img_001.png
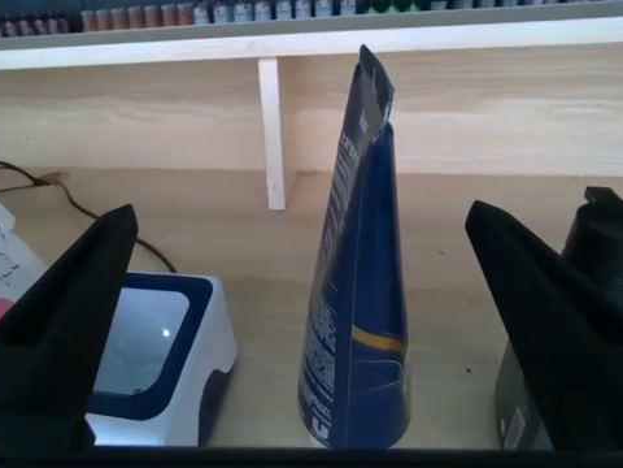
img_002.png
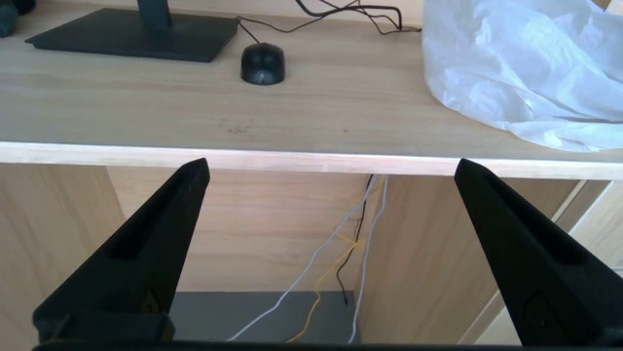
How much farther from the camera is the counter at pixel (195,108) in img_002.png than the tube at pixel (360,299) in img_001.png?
0.176 m.
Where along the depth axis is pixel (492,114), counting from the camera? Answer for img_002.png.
~0.303 m.
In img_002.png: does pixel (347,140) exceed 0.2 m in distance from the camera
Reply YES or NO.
YES.
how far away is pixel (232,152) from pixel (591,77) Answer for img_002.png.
~0.298 m.
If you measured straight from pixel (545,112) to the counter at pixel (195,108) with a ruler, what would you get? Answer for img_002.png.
~0.325 m.
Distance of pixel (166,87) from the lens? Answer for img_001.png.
~0.468 m.
